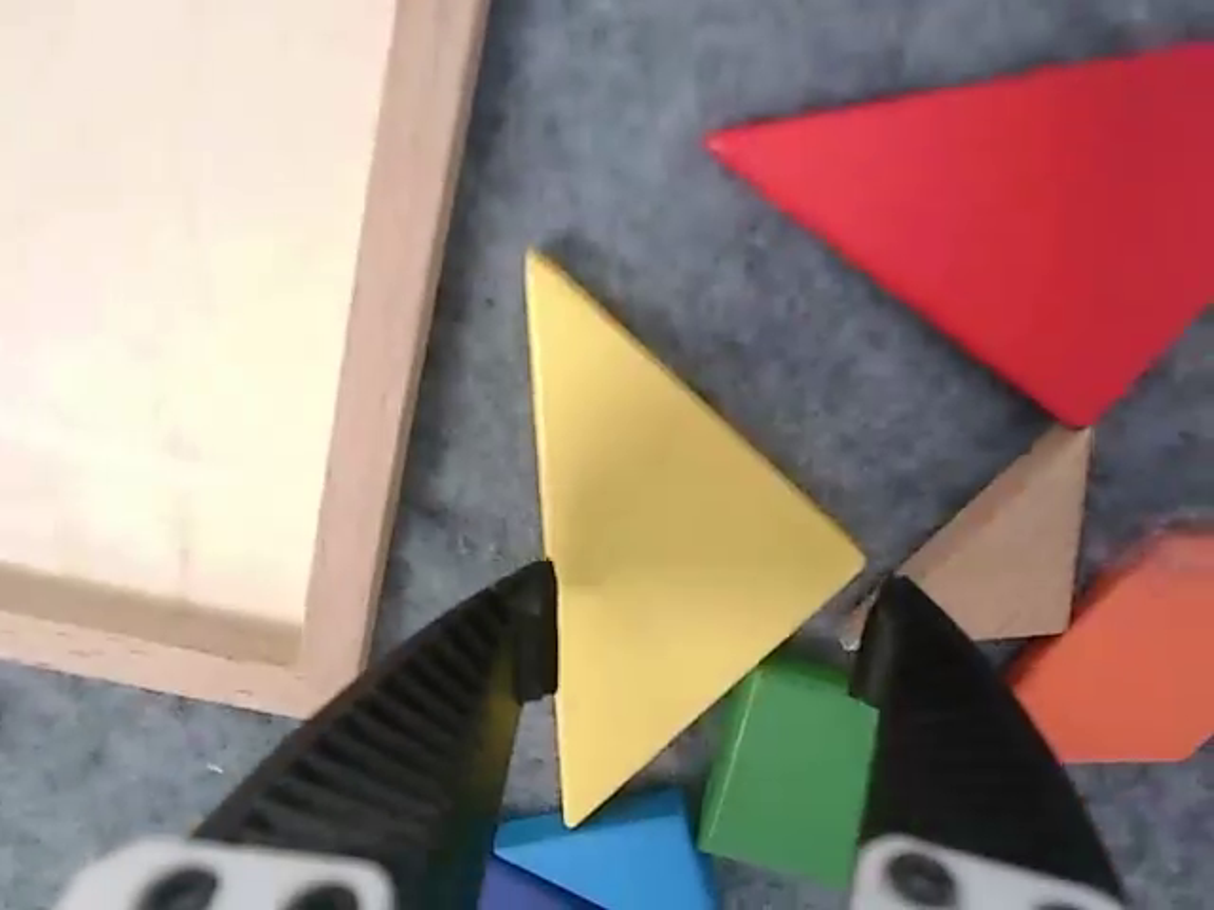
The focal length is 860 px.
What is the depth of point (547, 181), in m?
0.12
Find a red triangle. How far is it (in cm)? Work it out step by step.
Location: (1034, 209)
Edge pixels: (960, 88), (1017, 385)
Size in the image = √((1017 - 960)² + (385 - 88)²) = 302 px
Real size ≈ 4.2 cm
Depth = focal length · real size / size in the image = 860 · 4.2 / 302 = 12.0 cm
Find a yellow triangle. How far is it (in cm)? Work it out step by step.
Location: (693, 558)
Edge pixels: (545, 539), (827, 519)
Size in the image = √((827 - 545)² + (539 - 519)²) = 283 px
Real size ≈ 4.3 cm
Depth = focal length · real size / size in the image = 860 · 4.3 / 283 = 13.1 cm
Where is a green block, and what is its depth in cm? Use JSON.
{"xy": [790, 772], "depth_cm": 14.4}
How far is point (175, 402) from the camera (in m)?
0.13
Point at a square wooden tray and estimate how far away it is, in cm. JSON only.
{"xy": [230, 171], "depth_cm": 12.0}
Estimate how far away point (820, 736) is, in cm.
14.2
